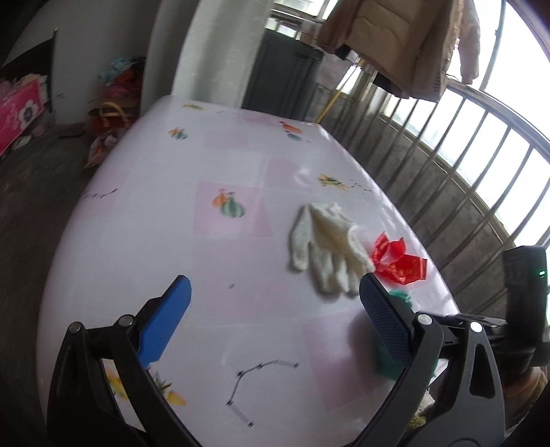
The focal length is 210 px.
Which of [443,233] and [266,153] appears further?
[443,233]

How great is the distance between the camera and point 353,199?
38.7 cm

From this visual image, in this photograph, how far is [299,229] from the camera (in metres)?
0.271

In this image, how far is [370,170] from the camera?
1.360 metres

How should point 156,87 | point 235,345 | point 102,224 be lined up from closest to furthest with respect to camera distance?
point 235,345 → point 102,224 → point 156,87

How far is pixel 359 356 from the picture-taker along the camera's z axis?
16.8cm

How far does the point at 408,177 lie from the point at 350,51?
0.783m

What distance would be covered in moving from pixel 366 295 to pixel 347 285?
13.1 centimetres

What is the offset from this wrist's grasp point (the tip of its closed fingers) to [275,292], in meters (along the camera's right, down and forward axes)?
(0.000, 0.036, 0.069)

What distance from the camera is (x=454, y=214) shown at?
77.6 cm

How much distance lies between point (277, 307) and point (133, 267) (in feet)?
0.466

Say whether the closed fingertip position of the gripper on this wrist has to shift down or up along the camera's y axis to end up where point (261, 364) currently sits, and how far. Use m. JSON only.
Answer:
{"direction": "down", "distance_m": 0.084}

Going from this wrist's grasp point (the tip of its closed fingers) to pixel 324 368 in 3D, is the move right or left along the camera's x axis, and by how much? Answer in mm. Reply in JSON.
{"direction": "right", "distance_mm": 44}

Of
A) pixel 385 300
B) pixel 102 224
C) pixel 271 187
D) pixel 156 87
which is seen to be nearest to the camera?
pixel 385 300

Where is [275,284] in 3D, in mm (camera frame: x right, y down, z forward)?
(0, 65, 206)

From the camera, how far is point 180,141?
341mm

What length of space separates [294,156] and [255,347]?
381 millimetres

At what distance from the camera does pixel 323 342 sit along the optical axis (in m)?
0.173

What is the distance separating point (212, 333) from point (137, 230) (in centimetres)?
13.1

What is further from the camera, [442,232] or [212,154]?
[442,232]

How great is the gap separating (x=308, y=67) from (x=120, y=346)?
3.685ft

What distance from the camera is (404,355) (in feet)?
0.185

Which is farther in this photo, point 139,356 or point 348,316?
point 348,316

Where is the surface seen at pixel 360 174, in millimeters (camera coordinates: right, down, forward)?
(217, -117, 500)

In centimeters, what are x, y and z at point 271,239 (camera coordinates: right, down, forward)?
(-0.5, 2.3, 24.7)

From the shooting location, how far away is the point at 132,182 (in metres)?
0.232

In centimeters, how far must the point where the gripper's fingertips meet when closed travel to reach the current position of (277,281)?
8.3
